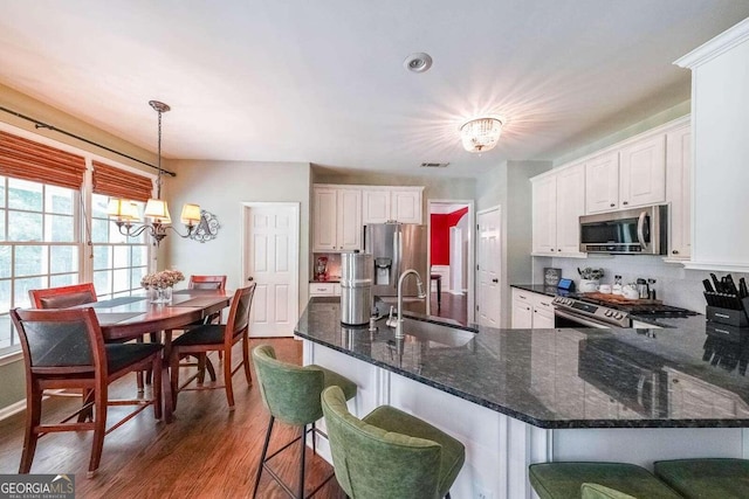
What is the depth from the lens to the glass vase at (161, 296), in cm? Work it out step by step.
Edge pixels: (148, 296), (172, 296)
Real span across the line of sight ≈ 22.6 cm
Span in pixels = 172 − 148 = 24 px
Focal length ≈ 290 px
Distance = focal length × real span ÷ span in pixels = 290 × 22.6 ÷ 24 = 273.1 cm
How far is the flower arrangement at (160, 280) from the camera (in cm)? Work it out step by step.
Edge pixels: (140, 283), (184, 277)
Real span across the line of sight ≈ 39.3 cm
Span in pixels = √((184 − 140)² + (283 − 277)²) = 44 px
Distance = focal length × real span ÷ span in pixels = 290 × 39.3 ÷ 44 = 259.0 cm
